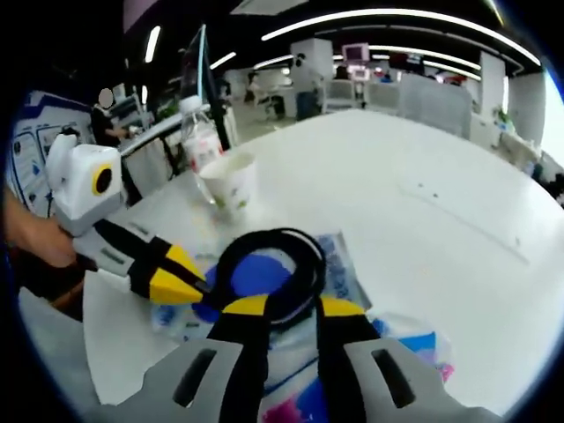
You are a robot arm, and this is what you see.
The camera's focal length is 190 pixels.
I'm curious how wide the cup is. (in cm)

~5.9 centimetres

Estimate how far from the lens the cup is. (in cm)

~19.2 centimetres

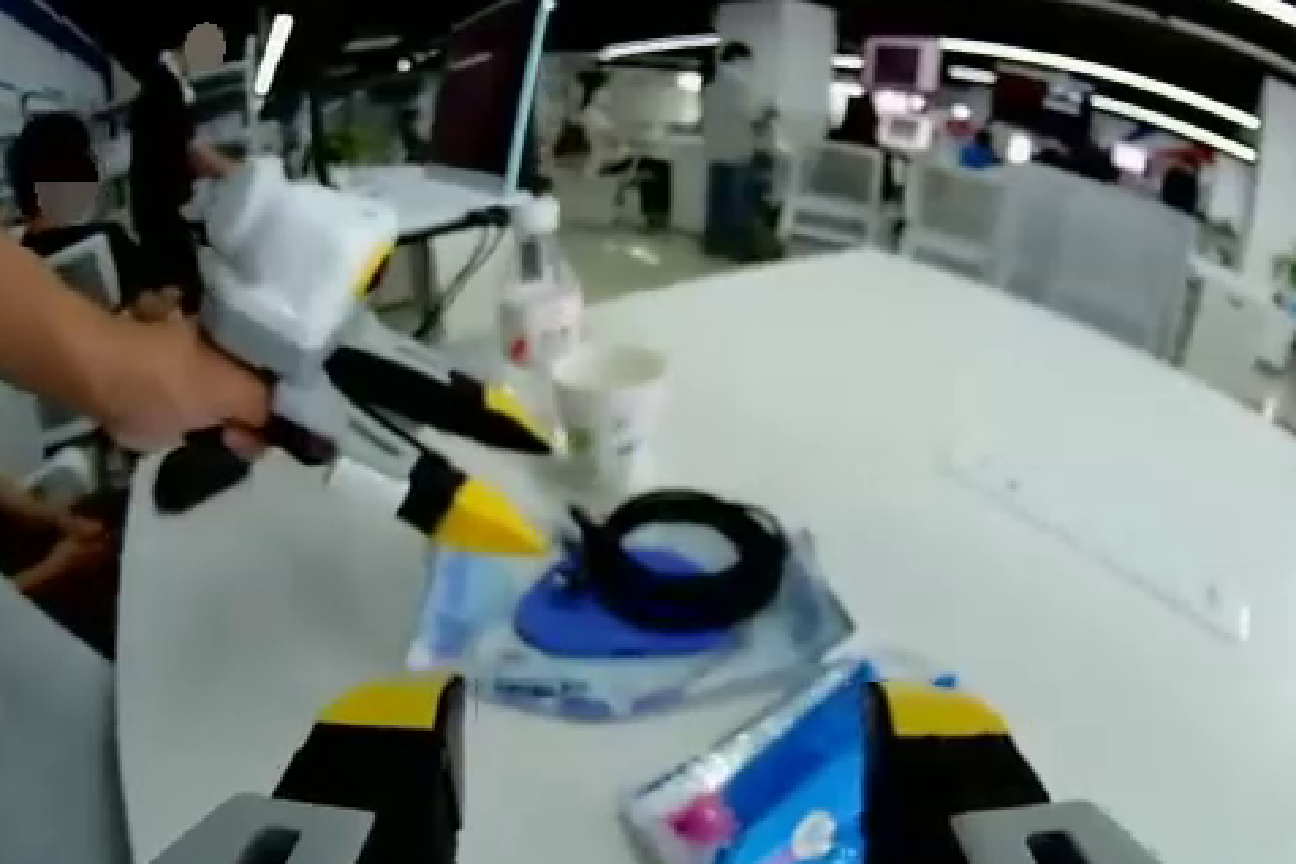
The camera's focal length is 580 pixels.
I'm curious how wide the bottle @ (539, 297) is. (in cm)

~4.9 centimetres

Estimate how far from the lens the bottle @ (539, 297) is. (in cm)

~37.7 centimetres

